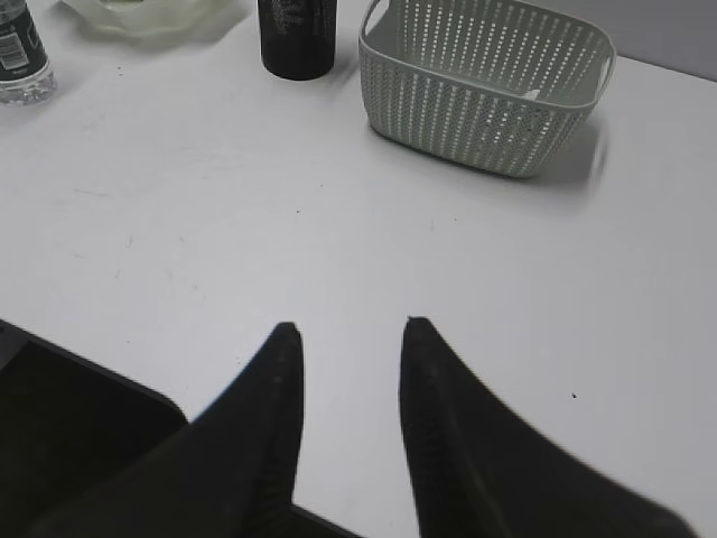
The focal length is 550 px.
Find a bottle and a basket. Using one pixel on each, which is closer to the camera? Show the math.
Bottle: pixel (297, 27), depth ≈ 51.8 cm
Basket: pixel (476, 109), depth ≈ 43.1 cm
Depths: 43.1 < 51.8
Answer: basket
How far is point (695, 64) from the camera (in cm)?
60.3
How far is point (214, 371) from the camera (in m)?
0.354
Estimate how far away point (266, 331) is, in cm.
37.4
